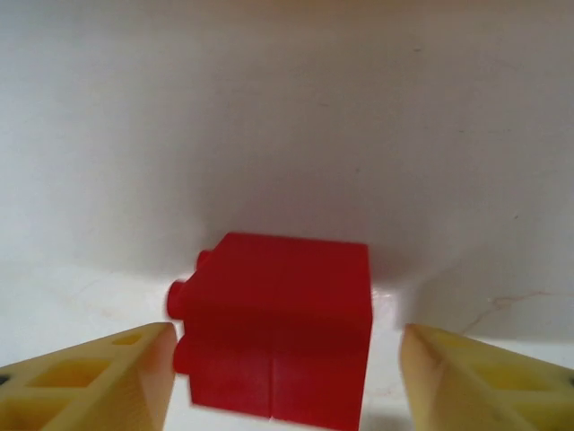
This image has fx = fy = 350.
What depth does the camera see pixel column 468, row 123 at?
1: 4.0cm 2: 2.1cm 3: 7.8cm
3: 7.8cm

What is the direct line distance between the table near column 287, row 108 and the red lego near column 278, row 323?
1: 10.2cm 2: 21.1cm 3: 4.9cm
3: 4.9cm

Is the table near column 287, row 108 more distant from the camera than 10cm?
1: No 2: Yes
1: No

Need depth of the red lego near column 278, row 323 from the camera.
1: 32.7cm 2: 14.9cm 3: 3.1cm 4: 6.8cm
4: 6.8cm

